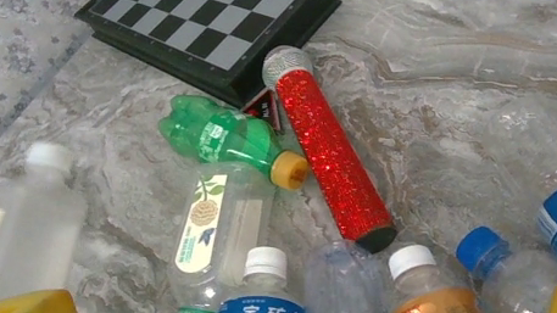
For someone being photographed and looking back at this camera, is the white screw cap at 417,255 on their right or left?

left

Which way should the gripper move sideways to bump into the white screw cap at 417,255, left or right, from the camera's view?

right

